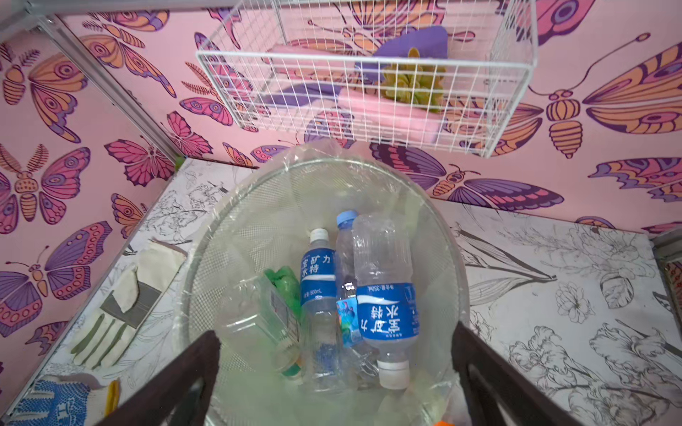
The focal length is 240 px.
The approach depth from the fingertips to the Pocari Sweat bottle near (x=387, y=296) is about 11.1 cm.
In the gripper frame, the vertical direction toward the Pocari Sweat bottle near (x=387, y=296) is down.
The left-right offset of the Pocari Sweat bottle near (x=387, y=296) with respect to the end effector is 4.9 cm right.
